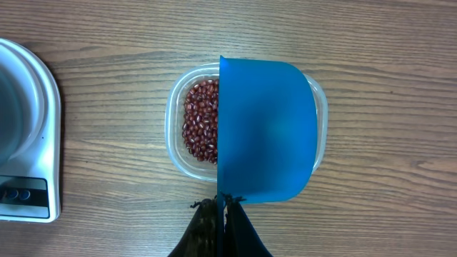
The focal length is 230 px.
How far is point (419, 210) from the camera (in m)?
0.318
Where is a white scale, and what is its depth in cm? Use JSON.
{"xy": [29, 171], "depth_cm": 27.9}
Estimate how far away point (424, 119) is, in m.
0.307
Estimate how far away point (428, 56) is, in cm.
30.0
